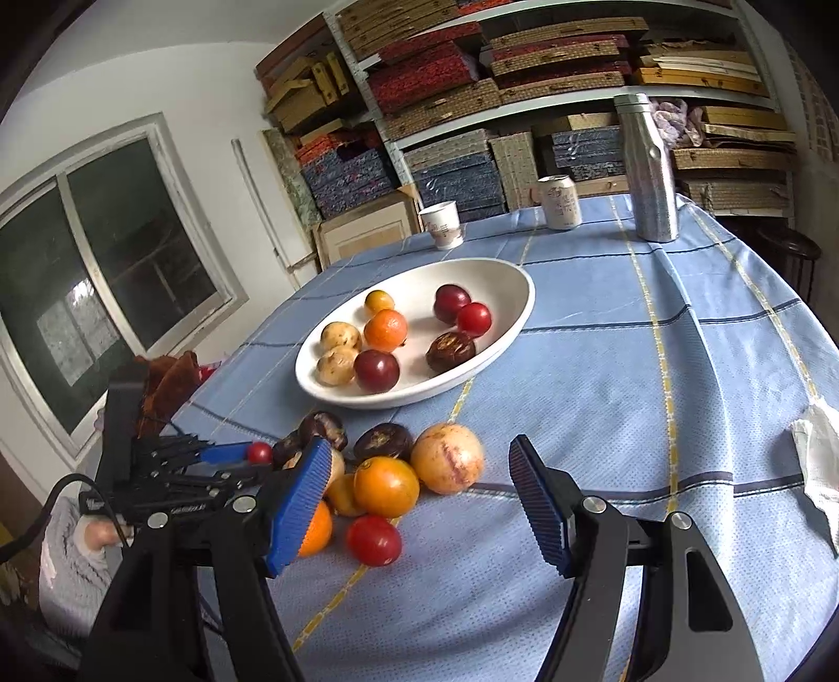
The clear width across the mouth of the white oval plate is 9.7 in.
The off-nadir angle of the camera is 61 deg.
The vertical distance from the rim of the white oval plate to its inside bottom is 1.2 in.
